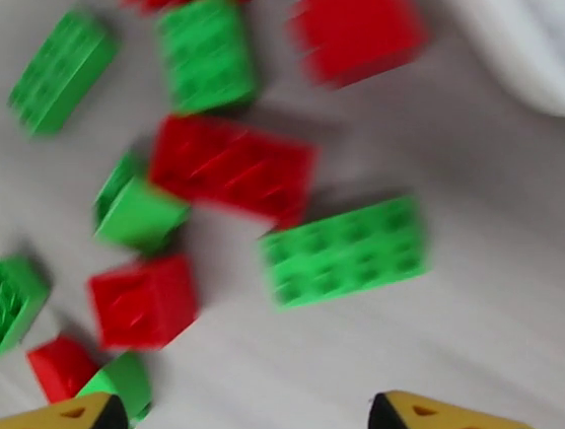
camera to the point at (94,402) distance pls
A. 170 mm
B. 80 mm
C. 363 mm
B
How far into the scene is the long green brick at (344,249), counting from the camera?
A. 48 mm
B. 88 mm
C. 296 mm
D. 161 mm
D
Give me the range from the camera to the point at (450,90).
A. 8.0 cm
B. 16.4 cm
B
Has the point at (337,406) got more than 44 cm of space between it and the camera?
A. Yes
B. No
B
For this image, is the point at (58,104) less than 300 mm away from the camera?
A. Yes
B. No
A
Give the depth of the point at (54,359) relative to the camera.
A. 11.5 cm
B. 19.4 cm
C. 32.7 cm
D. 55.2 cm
B
